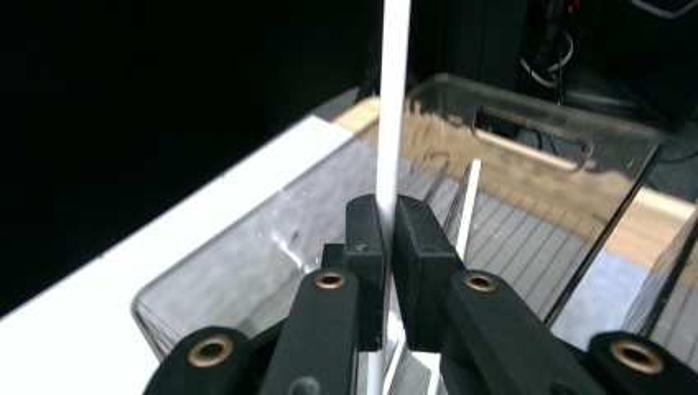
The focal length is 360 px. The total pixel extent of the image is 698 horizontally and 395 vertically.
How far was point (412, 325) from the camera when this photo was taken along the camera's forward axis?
0.252 feet

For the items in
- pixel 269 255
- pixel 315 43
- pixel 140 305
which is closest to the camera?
pixel 140 305

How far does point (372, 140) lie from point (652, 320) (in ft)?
0.608

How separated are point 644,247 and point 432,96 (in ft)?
0.584

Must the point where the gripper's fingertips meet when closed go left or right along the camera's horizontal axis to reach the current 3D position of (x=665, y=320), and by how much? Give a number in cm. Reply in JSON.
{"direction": "right", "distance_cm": 16.9}

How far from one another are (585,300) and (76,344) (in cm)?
33.9

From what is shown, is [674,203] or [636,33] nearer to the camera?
[674,203]

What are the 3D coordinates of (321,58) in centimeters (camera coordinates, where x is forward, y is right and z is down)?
(99.2, -7.5, -38.6)

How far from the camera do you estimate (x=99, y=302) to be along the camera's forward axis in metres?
0.272

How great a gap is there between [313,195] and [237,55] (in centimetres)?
62.9

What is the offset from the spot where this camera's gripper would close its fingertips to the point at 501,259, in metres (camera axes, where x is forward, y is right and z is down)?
(0.131, 0.095, 0.036)

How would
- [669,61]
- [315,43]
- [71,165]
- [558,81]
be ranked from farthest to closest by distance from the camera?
[558,81] > [669,61] > [315,43] > [71,165]

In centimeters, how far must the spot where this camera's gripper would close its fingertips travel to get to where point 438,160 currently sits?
22.3

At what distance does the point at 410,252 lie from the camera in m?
0.077

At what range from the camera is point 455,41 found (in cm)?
114.5

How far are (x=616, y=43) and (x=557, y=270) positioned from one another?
138.4cm

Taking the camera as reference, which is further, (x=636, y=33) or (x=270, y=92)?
(x=636, y=33)

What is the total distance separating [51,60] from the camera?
49.7cm

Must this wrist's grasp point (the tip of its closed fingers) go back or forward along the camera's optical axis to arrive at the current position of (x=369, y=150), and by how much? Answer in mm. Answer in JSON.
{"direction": "forward", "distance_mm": 154}

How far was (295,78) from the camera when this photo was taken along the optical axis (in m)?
0.922

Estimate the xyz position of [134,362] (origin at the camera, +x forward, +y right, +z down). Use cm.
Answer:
(23.4, -14.1, 10.9)

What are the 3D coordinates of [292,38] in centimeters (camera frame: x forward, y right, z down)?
(87.7, -13.9, -39.0)

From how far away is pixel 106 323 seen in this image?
0.258 m

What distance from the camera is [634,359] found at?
0.054 metres

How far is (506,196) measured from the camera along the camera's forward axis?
28.0 centimetres

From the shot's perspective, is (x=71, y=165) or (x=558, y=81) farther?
(x=558, y=81)

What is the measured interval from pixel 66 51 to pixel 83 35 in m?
0.034
